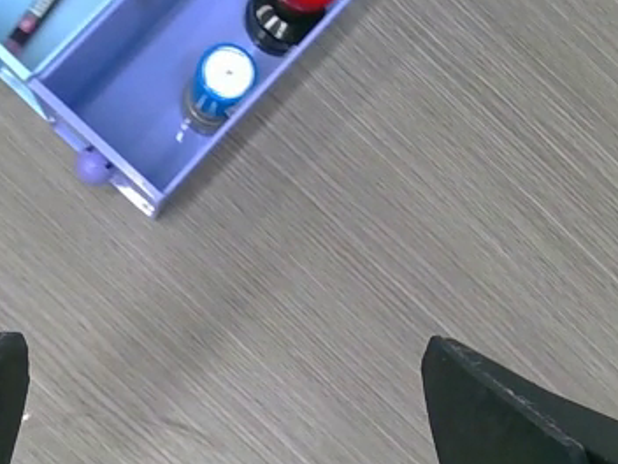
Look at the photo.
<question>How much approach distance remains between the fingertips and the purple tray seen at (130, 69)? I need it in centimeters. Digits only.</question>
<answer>23.5</answer>
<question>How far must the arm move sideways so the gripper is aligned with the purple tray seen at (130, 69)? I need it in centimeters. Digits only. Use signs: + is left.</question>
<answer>5.4</answer>
